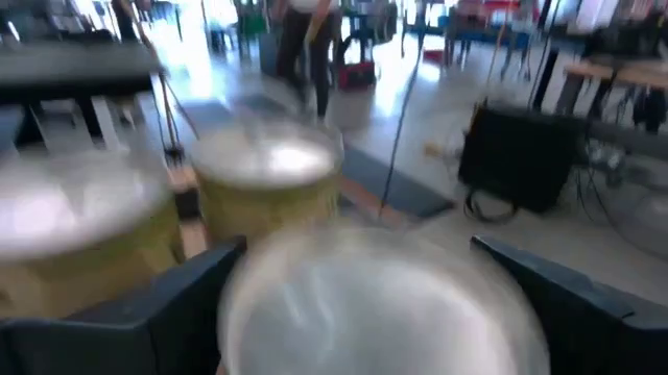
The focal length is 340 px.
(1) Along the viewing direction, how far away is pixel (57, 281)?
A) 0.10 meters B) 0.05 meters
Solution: A
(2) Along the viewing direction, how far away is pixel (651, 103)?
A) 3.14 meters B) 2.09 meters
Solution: B
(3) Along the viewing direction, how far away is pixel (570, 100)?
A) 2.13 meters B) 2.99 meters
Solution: A
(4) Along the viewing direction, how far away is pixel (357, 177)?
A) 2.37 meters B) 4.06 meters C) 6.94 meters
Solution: A
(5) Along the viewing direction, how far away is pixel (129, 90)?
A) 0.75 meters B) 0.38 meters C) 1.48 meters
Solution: A
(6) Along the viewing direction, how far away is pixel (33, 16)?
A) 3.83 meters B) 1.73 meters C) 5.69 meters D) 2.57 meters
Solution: B
